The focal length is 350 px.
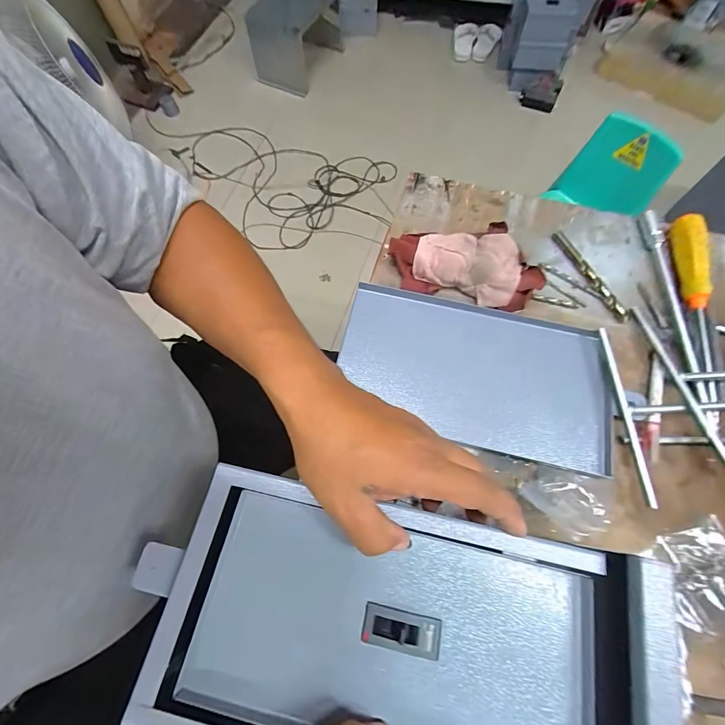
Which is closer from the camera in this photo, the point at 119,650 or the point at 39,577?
the point at 39,577

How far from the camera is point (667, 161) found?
874 mm

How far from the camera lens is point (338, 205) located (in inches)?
52.34

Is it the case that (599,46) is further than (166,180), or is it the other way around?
(599,46)

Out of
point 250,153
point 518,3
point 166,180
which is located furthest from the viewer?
point 518,3

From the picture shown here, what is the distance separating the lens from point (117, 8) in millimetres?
1573

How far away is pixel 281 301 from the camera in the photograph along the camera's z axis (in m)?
0.301

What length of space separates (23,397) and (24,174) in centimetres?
11.7

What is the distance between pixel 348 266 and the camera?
1224mm

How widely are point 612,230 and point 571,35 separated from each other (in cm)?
166.6

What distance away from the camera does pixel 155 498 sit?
0.287 meters

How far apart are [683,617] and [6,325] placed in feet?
1.687

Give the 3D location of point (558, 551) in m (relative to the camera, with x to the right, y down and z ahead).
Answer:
(0.133, 0.128, 0.238)

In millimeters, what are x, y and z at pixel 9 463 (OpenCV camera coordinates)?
(-178, 51, 177)

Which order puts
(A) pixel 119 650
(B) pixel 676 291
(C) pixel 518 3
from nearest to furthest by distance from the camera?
1. (A) pixel 119 650
2. (B) pixel 676 291
3. (C) pixel 518 3

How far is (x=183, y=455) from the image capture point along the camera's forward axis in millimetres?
316

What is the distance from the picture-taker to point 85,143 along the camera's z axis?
0.730ft

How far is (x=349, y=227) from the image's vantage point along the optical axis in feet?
4.286

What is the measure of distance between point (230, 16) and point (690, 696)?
273.2 cm

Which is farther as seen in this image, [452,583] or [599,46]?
[599,46]

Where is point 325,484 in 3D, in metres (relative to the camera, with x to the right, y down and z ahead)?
(-0.023, 0.077, 0.220)

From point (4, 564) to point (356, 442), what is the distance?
194 mm

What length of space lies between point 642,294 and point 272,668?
51.9cm
